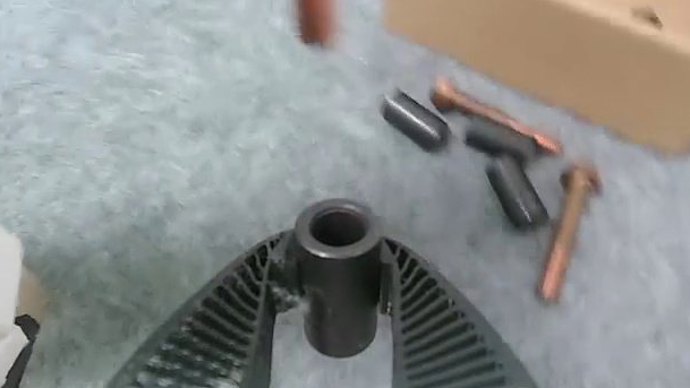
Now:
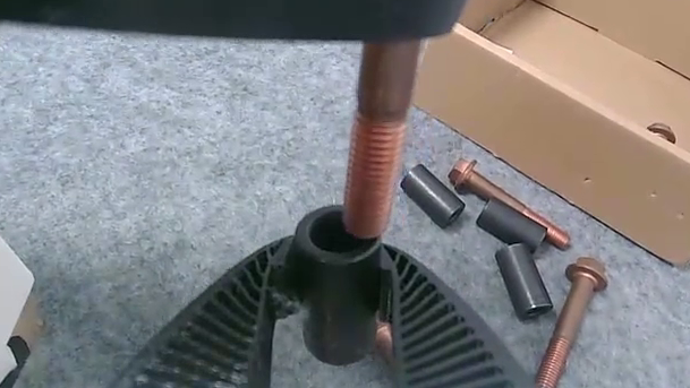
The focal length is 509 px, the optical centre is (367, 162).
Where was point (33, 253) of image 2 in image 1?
[26, 235]
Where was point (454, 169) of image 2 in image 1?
[435, 92]
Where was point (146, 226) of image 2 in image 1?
[133, 193]
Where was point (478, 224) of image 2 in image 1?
[466, 143]
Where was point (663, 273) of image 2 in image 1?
[659, 161]
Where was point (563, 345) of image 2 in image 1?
[563, 253]
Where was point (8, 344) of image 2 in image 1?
[16, 323]
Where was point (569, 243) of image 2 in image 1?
[561, 149]
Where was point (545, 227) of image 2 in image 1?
[535, 139]
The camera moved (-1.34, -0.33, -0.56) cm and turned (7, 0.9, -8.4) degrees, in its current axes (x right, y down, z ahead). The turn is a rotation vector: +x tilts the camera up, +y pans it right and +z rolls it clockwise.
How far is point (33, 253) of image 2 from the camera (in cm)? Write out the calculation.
Same point in image 1: (26, 235)
Lens distortion: small
With the camera's turn undone = (26, 235) rotated by (-7, -0.9, 8.4) degrees = (-4, 247)
Shift in x = -4 - 33 = -37 px
Pixels from centre = -4 - 367 = -371 px
Depth = (focal length × move right - pixels from centre × move ahead) / shift = (509 × (-1.34) - (-371) × (-0.56)) / (-37) = (-682.06 - 207.76) / (-37) = -889.82 / (-37) = 24.0 cm
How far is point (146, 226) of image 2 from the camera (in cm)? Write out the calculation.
Same point in image 1: (133, 193)
Lens distortion: small
With the camera's turn undone = (133, 193) rotated by (-7, -0.9, 8.4) degrees = (114, 220)
Shift in x = 114 - 146 = -32 px
Pixels from centre = 114 - 367 = -253 px
Depth = (focal length × move right - pixels from centre × move ahead) / shift = (509 × (-1.34) - (-253) × (-0.56)) / (-32) = (-682.06 - 141.68) / (-32) = -823.74 / (-32) = 25.7 cm
